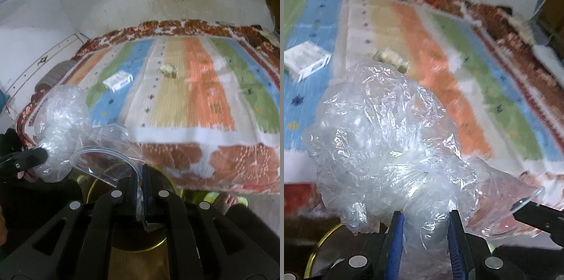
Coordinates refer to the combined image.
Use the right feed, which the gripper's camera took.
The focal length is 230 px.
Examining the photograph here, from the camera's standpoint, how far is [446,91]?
1.771 feet

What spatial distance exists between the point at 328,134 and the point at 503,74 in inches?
31.06

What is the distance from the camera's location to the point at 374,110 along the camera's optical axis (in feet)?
0.404

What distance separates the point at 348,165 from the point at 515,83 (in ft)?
2.593

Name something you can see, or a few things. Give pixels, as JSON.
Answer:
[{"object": "crumpled clear plastic bag", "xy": [379, 139]}]

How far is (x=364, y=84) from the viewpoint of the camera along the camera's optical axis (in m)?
0.131

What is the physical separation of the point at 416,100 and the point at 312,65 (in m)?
0.338

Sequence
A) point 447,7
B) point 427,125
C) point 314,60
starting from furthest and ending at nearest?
point 447,7, point 314,60, point 427,125

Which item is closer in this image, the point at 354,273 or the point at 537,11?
the point at 354,273

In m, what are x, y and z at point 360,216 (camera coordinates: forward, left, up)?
(0.118, 0.035, -0.040)

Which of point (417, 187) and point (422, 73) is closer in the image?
point (417, 187)

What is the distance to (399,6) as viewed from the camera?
2.750 feet

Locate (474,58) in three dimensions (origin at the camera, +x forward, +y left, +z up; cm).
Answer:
(76.6, -17.3, 28.6)

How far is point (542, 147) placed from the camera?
561 millimetres

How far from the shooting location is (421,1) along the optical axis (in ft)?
3.249

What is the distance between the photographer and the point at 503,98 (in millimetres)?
650

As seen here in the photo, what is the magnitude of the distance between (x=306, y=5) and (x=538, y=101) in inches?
33.71

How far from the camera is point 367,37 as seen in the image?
22.07 inches
